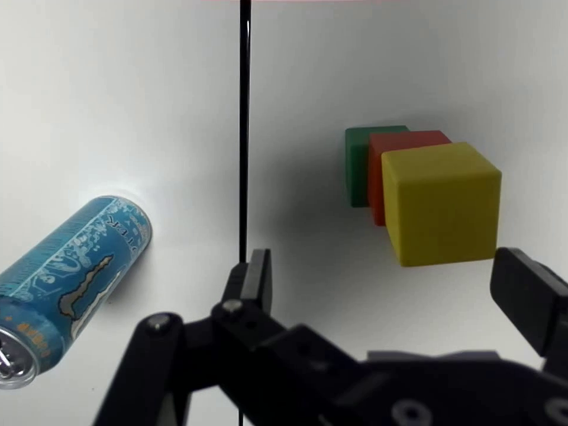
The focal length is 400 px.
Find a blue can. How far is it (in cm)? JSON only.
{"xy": [57, 284], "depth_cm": 26.4}
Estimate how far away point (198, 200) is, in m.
0.37
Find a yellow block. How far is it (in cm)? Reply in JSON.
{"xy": [442, 206], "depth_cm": 19.8}
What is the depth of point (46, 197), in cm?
37.8
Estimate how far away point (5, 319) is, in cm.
23.2
